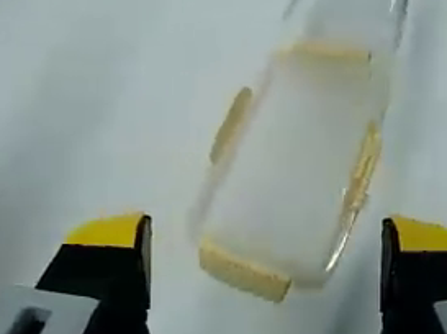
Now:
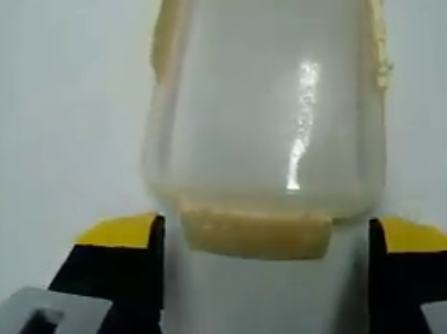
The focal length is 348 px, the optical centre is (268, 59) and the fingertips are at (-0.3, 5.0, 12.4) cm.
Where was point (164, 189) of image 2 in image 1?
[199, 235]
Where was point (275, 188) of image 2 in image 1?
[270, 252]
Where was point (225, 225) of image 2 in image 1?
[228, 265]
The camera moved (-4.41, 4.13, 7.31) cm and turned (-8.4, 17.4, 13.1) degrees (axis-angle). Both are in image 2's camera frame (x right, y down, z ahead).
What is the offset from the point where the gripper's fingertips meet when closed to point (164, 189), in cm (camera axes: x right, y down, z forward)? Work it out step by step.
Match in image 1: (199, 235)
Lens distortion: too large to triangulate
Estimated depth ≈ 15.0 cm
Right of the camera ≈ -4.8 cm
Down from the camera ≈ 6.0 cm
Offset = (right, down, depth) − fingertips = (-4.8, 6.0, 15.0) − (-0.3, 5.0, 12.4) = (-4.5, 1.0, 2.6) cm
Between the fingers? no
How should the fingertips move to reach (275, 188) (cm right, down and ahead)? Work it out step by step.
Match in image 1: (270, 252)
Lens distortion: too large to triangulate
Estimated depth ≈ 14.8 cm
Right of the camera ≈ 0.3 cm
Down from the camera ≈ 5.7 cm
Offset = (right, down, depth) − fingertips = (0.3, 5.7, 14.8) − (-0.3, 5.0, 12.4) = (0.6, 0.7, 2.4) cm
Between the fingers? no
